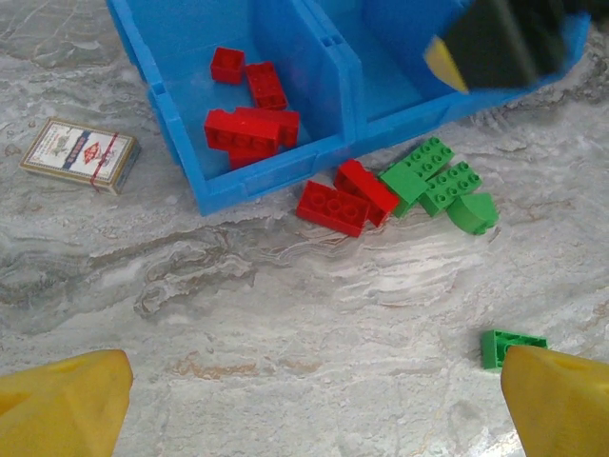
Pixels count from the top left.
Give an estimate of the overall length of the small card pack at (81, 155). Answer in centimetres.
9.2

